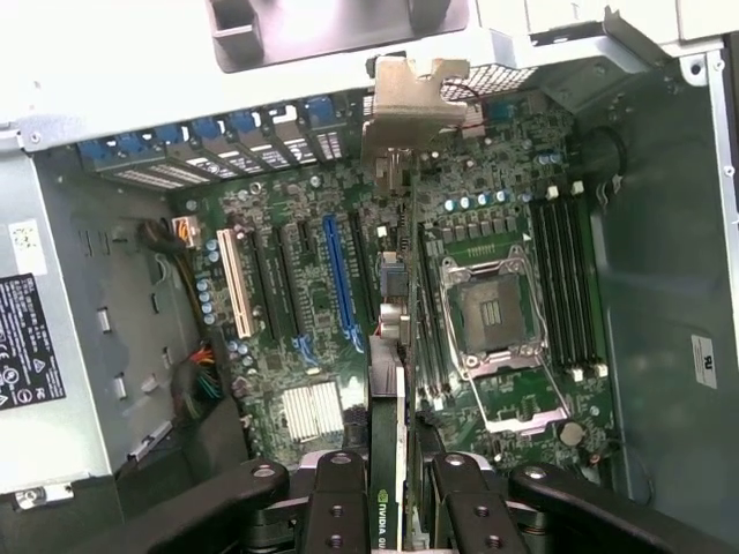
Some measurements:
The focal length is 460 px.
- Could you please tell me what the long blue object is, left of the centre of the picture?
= An expansion slot
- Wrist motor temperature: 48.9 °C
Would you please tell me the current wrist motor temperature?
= 48.9 °C
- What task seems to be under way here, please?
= Installing or removing a graphics card
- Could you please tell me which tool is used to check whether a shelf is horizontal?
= A spirit level
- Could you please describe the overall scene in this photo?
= The photo looks down into an open metal computer case with a green circuit board full of slots, connectors and chips. A black gripper reaches in from the bottom edge, holding a card upright over the board. Cables run along the left side of the case, and a row of blue-tabbed slot covers lines the back.
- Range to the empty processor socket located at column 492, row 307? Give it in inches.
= 14.6
